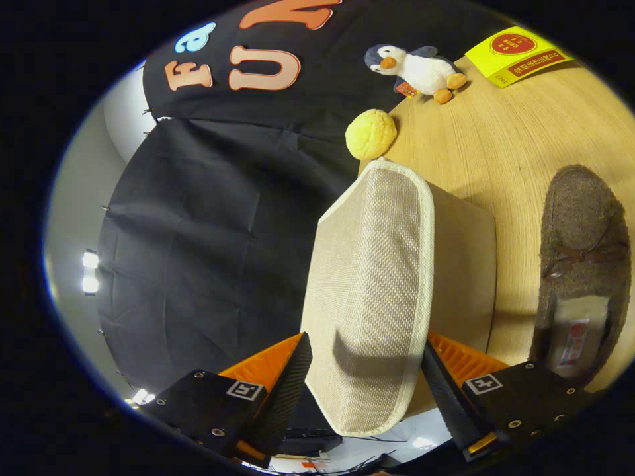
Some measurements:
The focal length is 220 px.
Verify: the wooden table at (511, 152) has smaller depth from the camera than the spot at pixel (225, 258). (Y/N) -> Y.
Would you say the box lid at (371, 291) is behind the storage box at (462, 264), depth-wise, from the camera's view? (Y/N) -> N.
I'd like the distance from the camera to the spot at pixel (449, 99). -> Approximately 30.2cm.
Between the spot at pixel (282, 253) and the spot at pixel (497, 349), which is nearer the lens? -> The spot at pixel (497, 349) is nearer the lens.
What's the front-to-back distance from the spot at pixel (269, 383) to the spot at pixel (430, 217), relative to the camera? -> About 4.2cm further away.
Between the box lid at (371, 291) and the wooden table at (511, 152), what's the distance? -> Looks like 28.7cm.
depth of the spot at pixel (388, 149) -> Close to 53.0cm.
What distance separates the spot at pixel (269, 383) from the storage box at (462, 264)? -> Roughly 17.9cm in a straight line.
